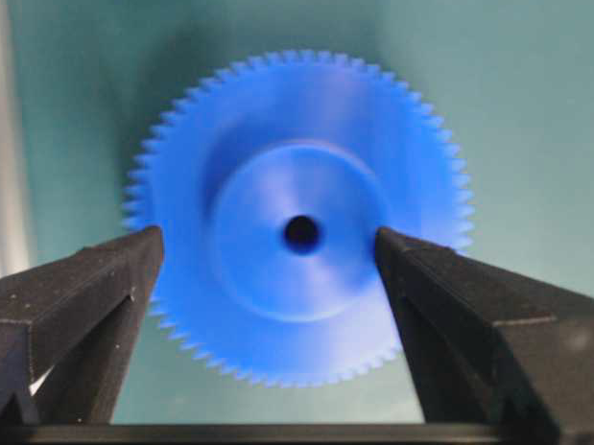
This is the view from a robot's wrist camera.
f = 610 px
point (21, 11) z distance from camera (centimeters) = 18.3
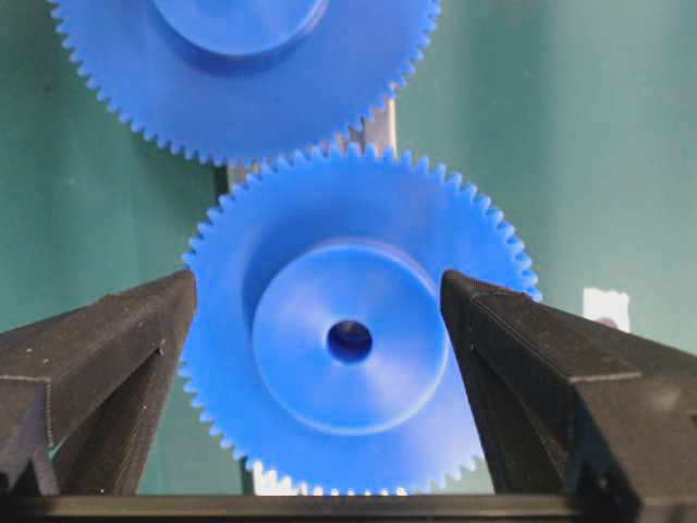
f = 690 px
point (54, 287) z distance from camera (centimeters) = 27.9
